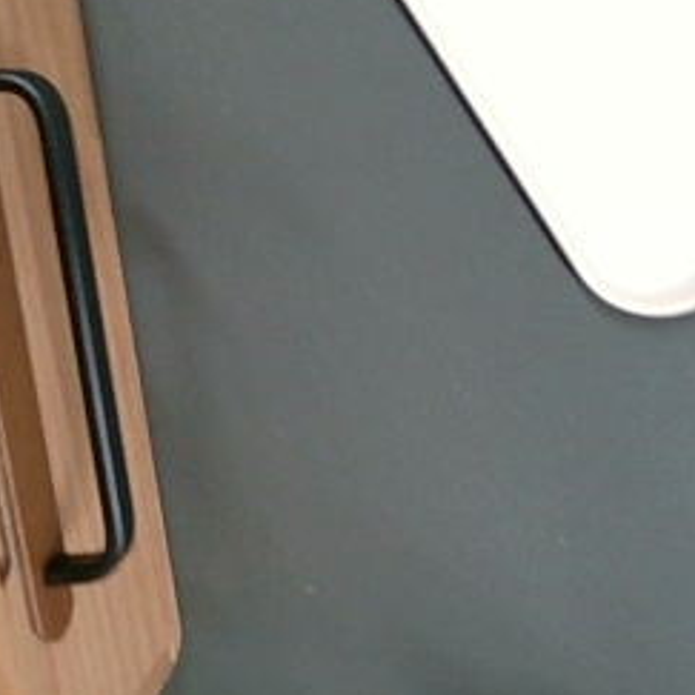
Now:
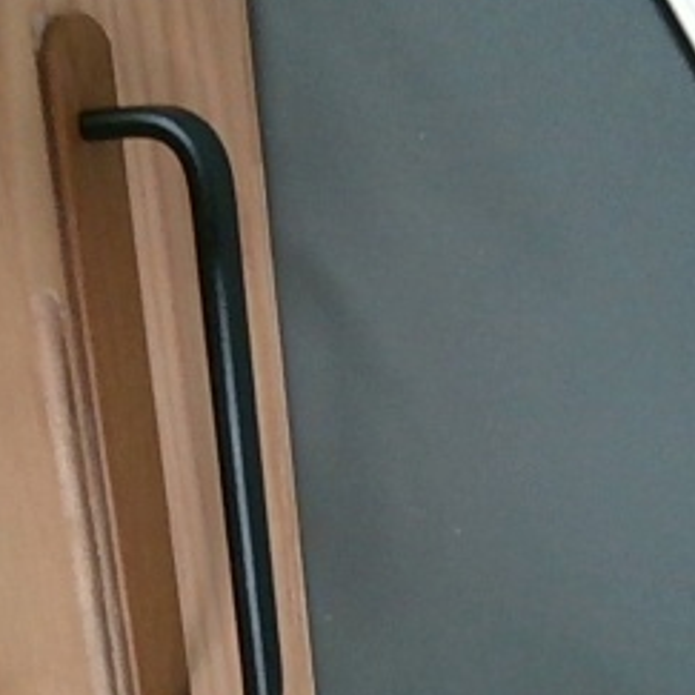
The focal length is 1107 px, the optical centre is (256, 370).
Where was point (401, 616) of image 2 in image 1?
[240, 509]
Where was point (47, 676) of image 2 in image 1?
out of view
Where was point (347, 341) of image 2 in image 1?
[179, 280]
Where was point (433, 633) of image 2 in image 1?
[267, 521]
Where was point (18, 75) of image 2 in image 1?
out of view
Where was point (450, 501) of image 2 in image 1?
[271, 406]
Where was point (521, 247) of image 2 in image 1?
[309, 191]
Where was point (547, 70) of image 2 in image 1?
[316, 50]
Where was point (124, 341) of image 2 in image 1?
out of view
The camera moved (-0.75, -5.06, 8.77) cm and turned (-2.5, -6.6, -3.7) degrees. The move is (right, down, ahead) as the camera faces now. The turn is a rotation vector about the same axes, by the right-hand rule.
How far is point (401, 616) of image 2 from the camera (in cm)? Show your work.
Match in image 1: (240, 509)
Lens distortion: small
Without the rotation = (240, 509) rotated by (2.5, 6.6, 3.7) degrees = (360, 463)
Parallax in y = 463 - 616 = -153 px
Pixels from centre = 463 - 370 = 93 px
Depth = (focal length * move down - pixels from centre * move ahead) / parallax = (1107 * (-5.06) - 93 * 8.77) / (-153) = (-5601.42 - 815.61) / (-153) = -6417.03 / (-153) = 41.9 cm
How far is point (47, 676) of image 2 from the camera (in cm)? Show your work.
Match in image 1: out of view, so can't triangulate
Depth by eye ~ 23.6 cm
